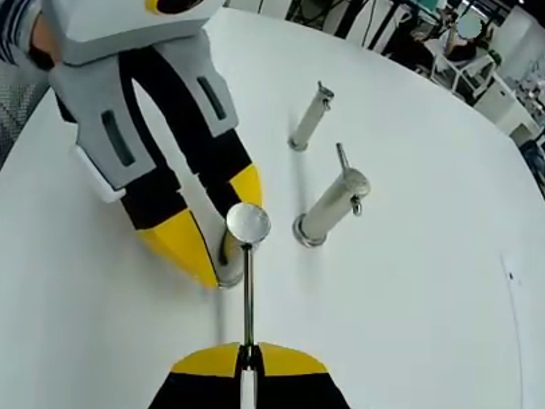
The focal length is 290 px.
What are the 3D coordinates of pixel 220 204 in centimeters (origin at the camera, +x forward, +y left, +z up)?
(14.9, 2.7, 0.0)

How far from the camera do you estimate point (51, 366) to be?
0.334 feet

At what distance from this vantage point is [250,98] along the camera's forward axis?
10.77 inches

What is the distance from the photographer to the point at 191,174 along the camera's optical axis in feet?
0.659

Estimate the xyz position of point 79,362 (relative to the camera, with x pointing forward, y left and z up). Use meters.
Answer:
(0.111, 0.102, -0.087)

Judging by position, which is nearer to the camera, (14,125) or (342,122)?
(14,125)

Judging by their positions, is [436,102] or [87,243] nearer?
[87,243]

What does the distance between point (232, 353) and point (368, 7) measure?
6.932ft

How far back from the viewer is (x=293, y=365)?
3.48 inches

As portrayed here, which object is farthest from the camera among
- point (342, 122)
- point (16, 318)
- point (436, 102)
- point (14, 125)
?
point (436, 102)

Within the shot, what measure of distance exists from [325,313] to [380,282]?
2.30 inches

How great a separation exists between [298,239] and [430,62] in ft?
7.922

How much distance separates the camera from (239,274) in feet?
0.524

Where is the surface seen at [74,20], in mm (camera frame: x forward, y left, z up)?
(63, 63, 64)

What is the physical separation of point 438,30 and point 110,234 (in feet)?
9.054

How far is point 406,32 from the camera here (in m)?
1.774

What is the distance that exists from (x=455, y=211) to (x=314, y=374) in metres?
0.313

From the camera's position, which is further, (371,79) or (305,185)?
(371,79)

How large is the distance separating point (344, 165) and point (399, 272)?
114mm

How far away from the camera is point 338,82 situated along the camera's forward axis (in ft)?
1.186

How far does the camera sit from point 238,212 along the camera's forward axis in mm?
122

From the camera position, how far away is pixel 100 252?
148 mm

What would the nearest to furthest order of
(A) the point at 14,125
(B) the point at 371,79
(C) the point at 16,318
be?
(C) the point at 16,318 → (A) the point at 14,125 → (B) the point at 371,79
